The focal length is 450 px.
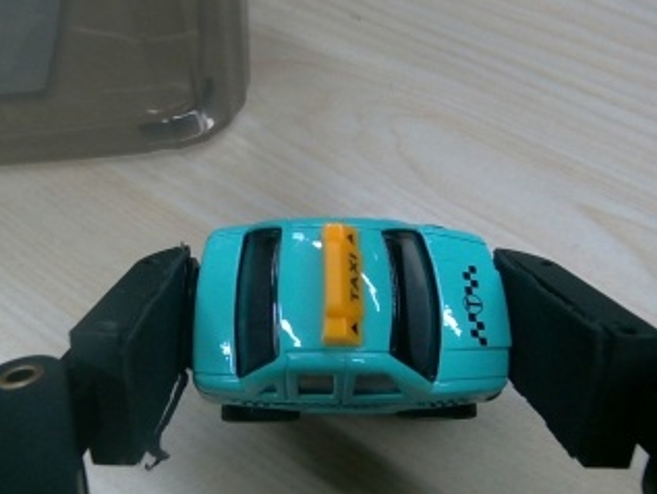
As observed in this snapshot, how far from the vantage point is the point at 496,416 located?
12.4 cm

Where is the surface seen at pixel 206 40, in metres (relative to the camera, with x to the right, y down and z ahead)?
(-0.048, -0.081, 0.174)

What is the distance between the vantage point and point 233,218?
14.4cm

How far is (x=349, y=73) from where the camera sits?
6.80 inches

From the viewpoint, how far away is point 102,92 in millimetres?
159

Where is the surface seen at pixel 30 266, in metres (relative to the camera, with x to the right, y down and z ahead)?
(-0.092, 0.006, 0.133)

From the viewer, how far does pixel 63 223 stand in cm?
13.9

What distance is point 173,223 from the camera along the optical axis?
14.2 centimetres

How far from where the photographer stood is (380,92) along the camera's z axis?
0.170 metres

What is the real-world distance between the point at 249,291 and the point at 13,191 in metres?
0.112

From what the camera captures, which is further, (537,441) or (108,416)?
(537,441)

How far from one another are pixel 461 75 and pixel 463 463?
0.445ft

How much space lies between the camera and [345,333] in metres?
0.073

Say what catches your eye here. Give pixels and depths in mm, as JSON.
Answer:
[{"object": "teal toy taxi", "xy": [351, 310], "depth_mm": 75}]

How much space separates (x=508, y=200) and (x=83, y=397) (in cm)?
13.7

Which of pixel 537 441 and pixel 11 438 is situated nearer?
pixel 11 438

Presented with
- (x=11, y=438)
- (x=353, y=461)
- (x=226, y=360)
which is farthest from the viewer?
(x=353, y=461)
